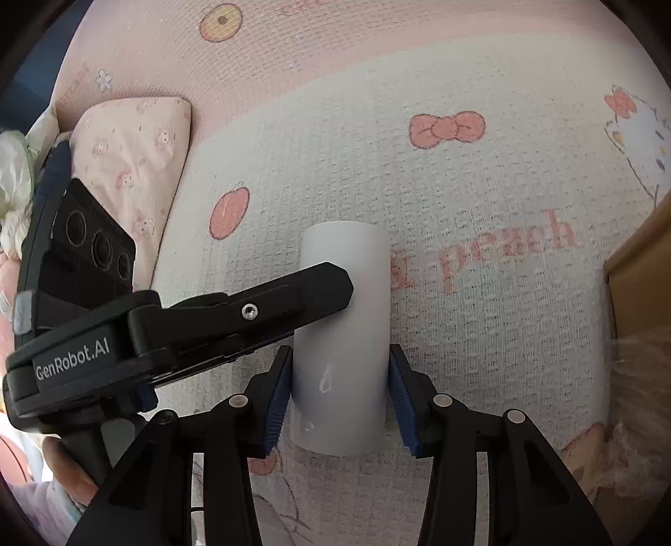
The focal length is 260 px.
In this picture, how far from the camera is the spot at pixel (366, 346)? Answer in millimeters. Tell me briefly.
The spot at pixel (366, 346) is at a depth of 100mm.
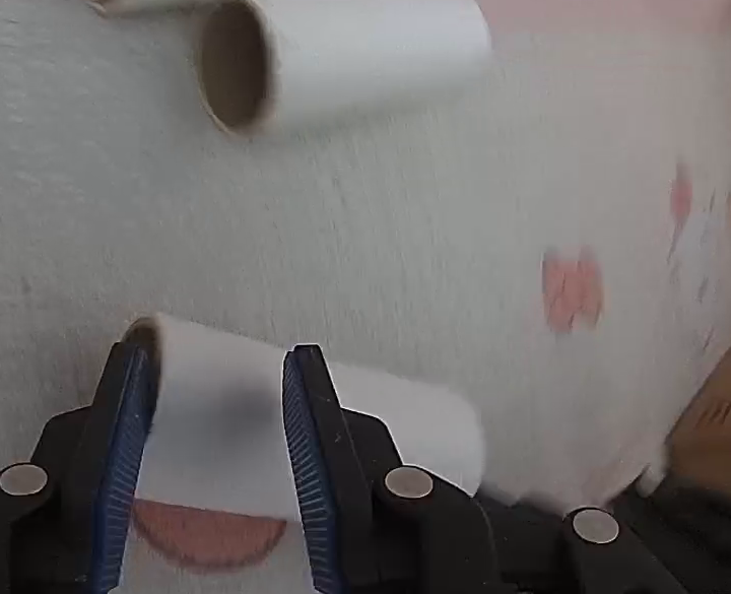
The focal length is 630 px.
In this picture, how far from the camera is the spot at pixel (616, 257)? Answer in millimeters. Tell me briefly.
The spot at pixel (616, 257) is at a depth of 322mm.
